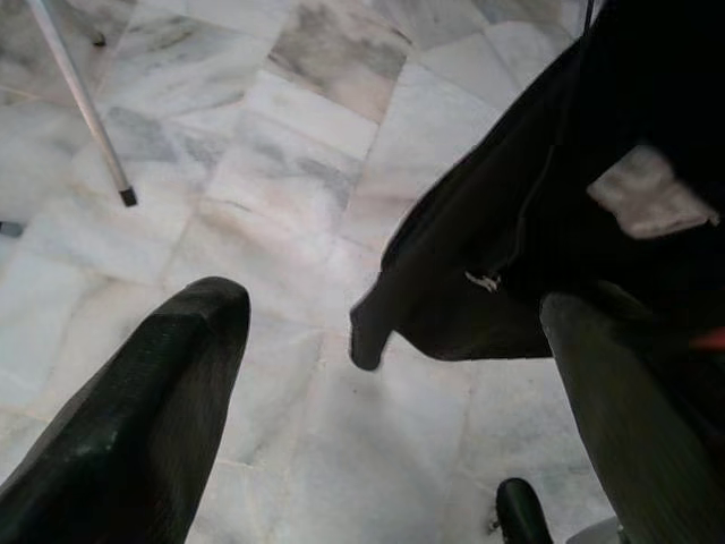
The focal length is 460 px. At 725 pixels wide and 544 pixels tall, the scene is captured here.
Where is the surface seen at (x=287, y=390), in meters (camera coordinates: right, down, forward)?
(-0.128, 0.185, 0.752)

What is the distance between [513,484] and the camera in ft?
2.396

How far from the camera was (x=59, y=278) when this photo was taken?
78.8 centimetres

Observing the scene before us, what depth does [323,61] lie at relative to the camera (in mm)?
1053

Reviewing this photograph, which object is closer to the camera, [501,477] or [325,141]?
[501,477]

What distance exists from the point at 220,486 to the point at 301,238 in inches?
17.01

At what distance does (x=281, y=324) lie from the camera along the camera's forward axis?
0.794 m

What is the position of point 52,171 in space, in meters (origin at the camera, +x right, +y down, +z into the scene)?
(-0.591, -0.198, 0.868)

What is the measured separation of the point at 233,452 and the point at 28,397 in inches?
12.91

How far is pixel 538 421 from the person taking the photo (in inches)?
30.74

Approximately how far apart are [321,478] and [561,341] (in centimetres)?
68.8

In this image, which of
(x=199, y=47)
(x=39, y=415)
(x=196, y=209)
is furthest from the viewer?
(x=199, y=47)

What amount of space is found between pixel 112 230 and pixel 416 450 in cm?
65.3

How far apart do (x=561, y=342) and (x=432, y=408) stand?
707 mm

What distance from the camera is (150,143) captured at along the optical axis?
2.996 feet

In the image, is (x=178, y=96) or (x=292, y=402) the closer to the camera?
(x=292, y=402)

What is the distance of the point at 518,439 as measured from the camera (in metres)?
0.766

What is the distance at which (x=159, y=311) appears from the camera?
0.253 feet

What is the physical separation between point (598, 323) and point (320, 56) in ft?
3.658

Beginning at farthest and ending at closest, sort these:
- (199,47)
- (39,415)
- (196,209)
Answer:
(199,47), (196,209), (39,415)

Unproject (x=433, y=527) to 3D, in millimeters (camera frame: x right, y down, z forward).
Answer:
(101, 379, 698)

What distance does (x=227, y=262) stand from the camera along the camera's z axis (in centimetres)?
83.0
